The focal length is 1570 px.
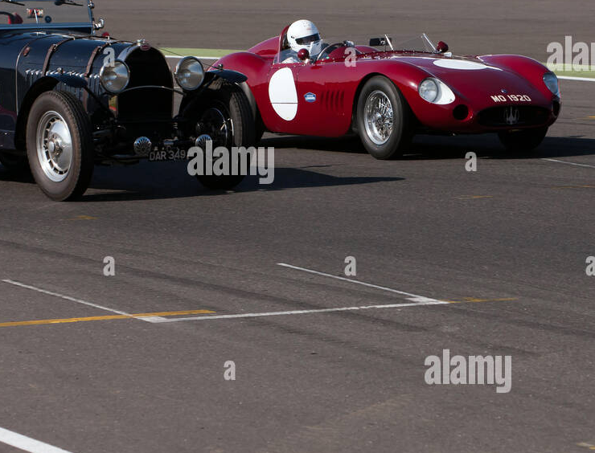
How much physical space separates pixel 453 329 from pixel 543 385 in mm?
887

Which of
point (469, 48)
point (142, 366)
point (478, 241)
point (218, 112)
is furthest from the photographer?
point (469, 48)

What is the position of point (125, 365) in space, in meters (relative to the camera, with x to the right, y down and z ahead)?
(-0.74, 0.60, 6.74)

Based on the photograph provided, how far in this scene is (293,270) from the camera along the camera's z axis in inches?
336

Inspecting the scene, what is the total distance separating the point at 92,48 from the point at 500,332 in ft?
14.7

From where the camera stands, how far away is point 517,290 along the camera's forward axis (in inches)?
316

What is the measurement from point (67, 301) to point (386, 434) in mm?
2583

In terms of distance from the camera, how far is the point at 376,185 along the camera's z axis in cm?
1125

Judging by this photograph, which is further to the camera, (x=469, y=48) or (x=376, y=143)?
(x=469, y=48)

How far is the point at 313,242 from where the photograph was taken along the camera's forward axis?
366 inches

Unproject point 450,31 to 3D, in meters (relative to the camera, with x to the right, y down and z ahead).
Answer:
(1.97, -2.51, 20.20)

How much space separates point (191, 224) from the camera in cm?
990

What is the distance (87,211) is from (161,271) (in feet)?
6.49

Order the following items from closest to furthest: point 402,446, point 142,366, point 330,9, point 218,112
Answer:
point 402,446 < point 142,366 < point 218,112 < point 330,9

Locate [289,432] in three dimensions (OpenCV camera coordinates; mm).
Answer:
(-32, 767, 5850)

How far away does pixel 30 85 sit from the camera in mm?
10675

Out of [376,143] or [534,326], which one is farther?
[376,143]

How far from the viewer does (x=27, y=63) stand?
10.8m

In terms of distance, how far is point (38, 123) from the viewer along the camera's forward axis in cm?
1049

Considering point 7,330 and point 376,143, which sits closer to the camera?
point 7,330

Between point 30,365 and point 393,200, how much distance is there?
433 cm

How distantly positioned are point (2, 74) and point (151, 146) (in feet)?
4.09

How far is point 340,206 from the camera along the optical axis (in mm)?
10443
